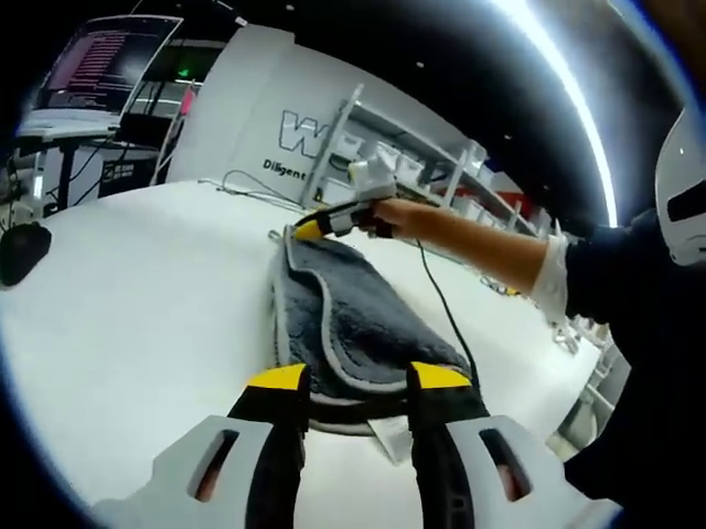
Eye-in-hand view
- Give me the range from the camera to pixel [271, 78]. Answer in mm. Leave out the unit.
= 2090
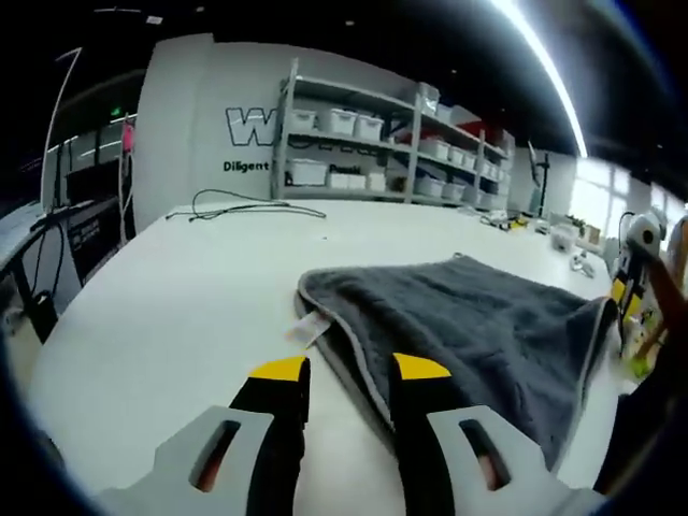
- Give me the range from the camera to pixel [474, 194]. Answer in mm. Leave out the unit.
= 3432
